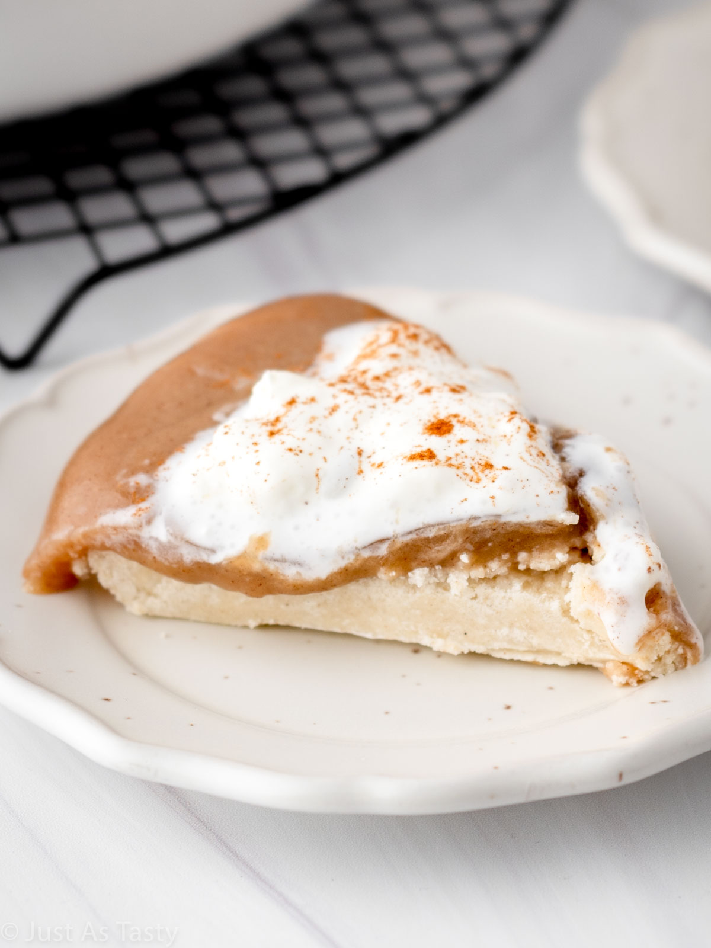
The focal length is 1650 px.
shallower of point 532,313 and the slice of pie at pixel 366,500 - The slice of pie at pixel 366,500.
true distance the slice of pie at pixel 366,500 to point 552,490 - 3.4 cm.
point 375,416 distance from lens - 31.4 cm.
lens-to-point 503,714 distance - 28.8 cm.
viewer distance to point 552,490 - 29.8 cm.
